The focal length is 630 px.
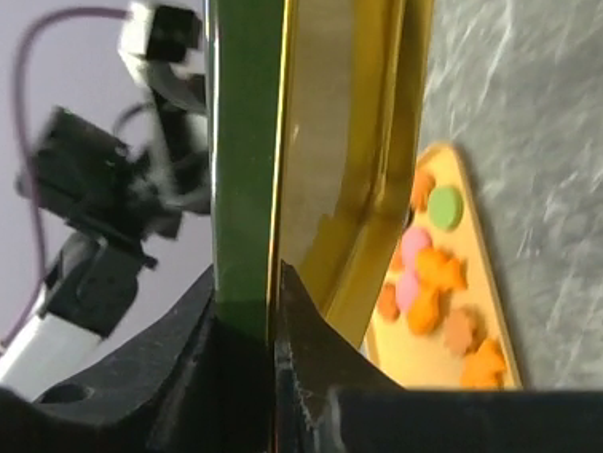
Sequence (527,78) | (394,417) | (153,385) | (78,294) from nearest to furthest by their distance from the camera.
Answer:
(394,417) < (153,385) < (78,294) < (527,78)

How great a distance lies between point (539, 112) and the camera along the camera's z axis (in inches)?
19.71

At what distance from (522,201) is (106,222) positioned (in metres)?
0.33

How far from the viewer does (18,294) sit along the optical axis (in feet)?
2.75

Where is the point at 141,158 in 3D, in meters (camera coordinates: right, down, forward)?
(-0.115, -0.049, 0.443)

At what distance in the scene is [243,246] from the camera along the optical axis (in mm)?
98

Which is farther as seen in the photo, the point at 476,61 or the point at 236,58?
the point at 476,61

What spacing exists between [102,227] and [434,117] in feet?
1.15

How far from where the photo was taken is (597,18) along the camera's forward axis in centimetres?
45.2

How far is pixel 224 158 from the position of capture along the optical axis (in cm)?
9.1

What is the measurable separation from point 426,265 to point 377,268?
391 mm

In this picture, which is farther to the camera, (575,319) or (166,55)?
(575,319)

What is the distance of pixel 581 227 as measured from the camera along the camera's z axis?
0.46 metres

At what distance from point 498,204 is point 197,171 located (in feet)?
0.93

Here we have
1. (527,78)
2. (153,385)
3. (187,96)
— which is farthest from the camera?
(527,78)

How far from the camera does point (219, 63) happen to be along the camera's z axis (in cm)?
8.4

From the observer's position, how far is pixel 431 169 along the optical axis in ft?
2.05

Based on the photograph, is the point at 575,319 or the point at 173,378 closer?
the point at 173,378

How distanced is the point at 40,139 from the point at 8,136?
46.4 cm

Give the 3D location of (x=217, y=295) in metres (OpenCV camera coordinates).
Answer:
(-0.014, 0.011, 0.104)

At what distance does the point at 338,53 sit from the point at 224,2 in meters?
0.09

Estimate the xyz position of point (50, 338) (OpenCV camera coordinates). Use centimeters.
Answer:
(-19.1, 8.5, 46.9)

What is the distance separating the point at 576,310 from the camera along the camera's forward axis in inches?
18.10
